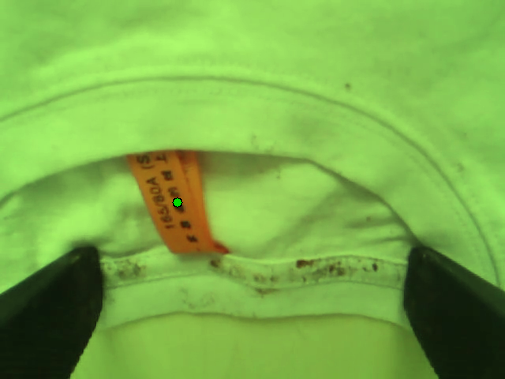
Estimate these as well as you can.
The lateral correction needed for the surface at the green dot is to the left.
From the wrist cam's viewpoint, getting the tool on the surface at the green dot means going up.
